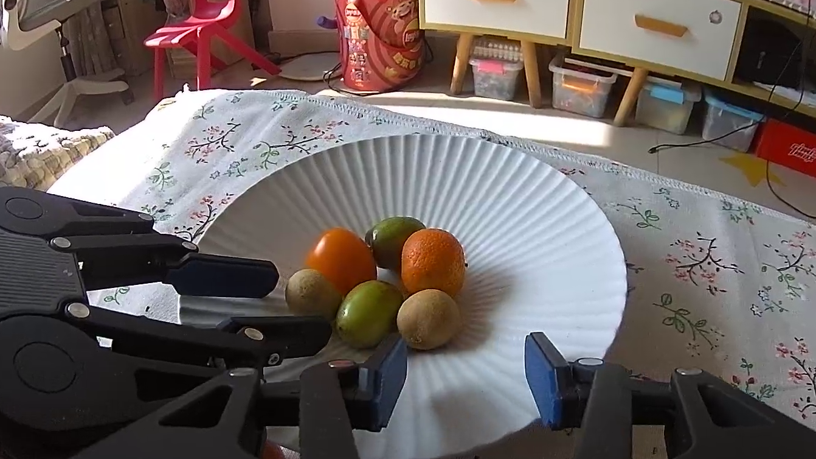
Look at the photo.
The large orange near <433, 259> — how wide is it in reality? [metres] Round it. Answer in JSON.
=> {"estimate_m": 0.03}
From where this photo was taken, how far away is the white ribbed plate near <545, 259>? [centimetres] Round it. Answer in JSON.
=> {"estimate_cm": 22}
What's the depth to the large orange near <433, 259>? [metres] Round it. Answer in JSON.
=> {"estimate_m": 0.21}
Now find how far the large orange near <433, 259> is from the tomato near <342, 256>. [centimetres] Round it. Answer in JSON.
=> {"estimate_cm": 4}
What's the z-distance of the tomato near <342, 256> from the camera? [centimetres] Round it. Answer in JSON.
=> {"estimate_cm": 21}
